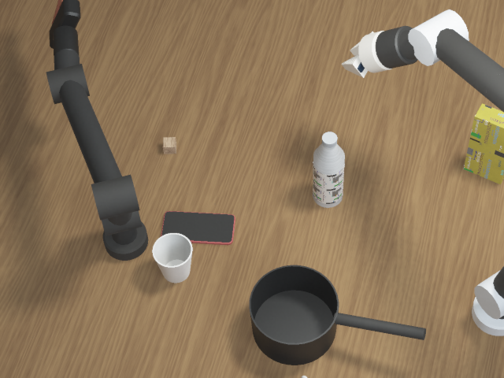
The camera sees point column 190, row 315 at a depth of 222 cm.
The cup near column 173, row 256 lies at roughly 227 cm from the camera.
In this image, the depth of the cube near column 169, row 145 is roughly 242 cm.
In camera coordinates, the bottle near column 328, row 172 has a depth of 224 cm.
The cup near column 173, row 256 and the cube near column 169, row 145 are 27 cm apart.
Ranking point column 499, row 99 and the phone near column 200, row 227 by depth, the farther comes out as the phone near column 200, row 227.
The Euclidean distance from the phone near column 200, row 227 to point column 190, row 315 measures 20 cm.
